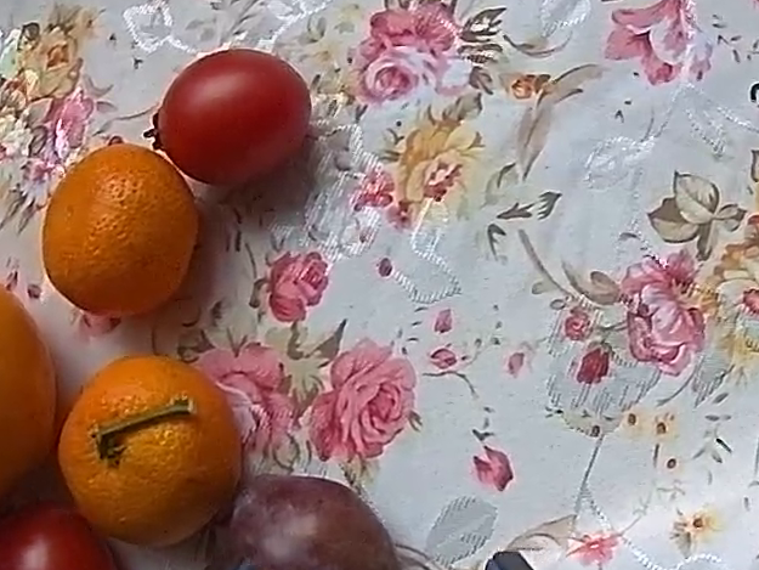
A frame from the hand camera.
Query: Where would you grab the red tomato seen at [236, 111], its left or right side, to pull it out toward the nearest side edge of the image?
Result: left
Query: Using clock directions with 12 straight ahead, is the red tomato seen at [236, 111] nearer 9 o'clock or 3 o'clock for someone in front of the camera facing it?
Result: 3 o'clock
